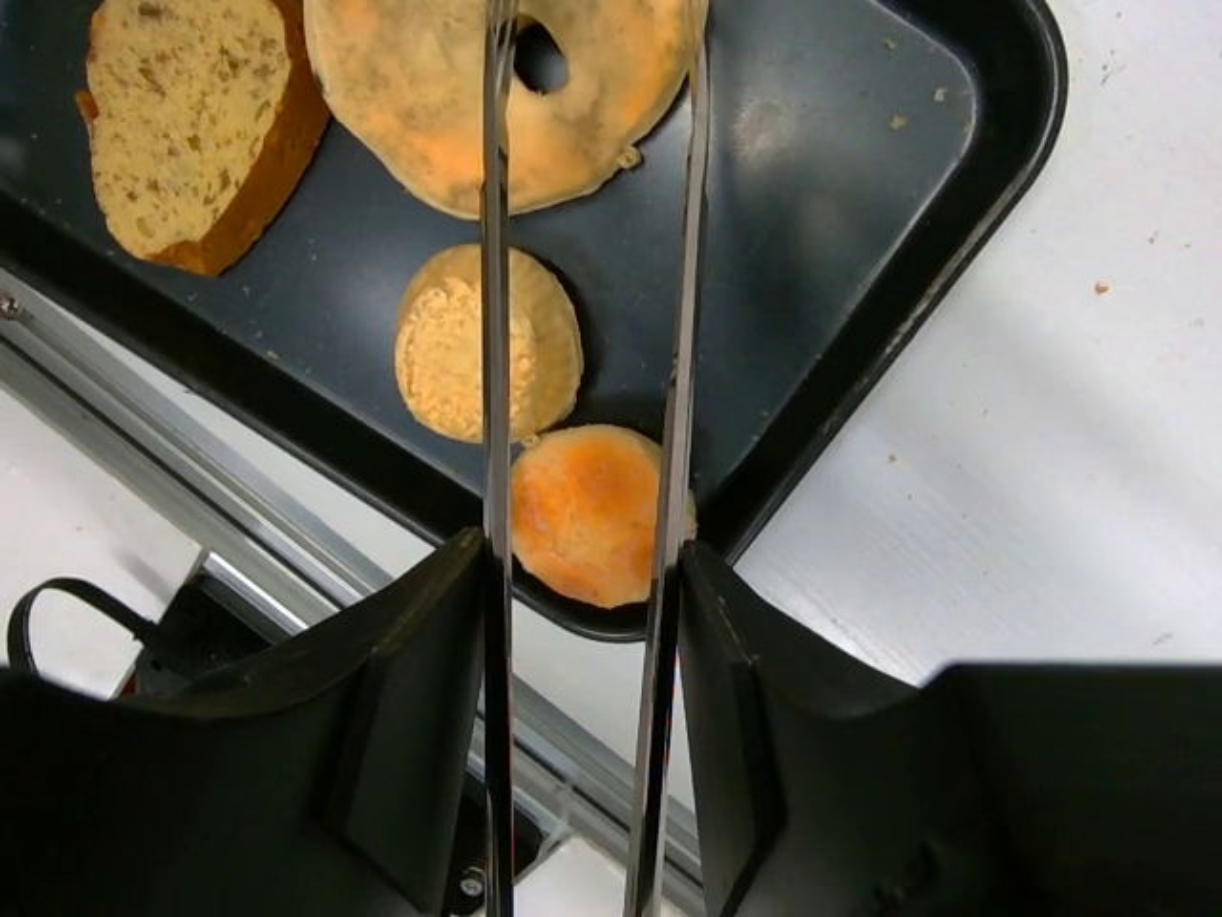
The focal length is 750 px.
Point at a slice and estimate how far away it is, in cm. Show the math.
Location: (201, 106)
Endpoints: (90, 138), (319, 138)
Apparent span = 319 - 90 = 229 px
Actual span ≈ 7.6 cm
Depth = focal length * actual span / apparent span = 750 * 7.6 / 229 = 24.9 cm
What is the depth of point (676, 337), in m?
0.253
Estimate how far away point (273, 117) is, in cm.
23.4
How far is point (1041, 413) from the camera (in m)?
0.244
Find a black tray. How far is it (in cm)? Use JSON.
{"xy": [881, 132], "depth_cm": 22.5}
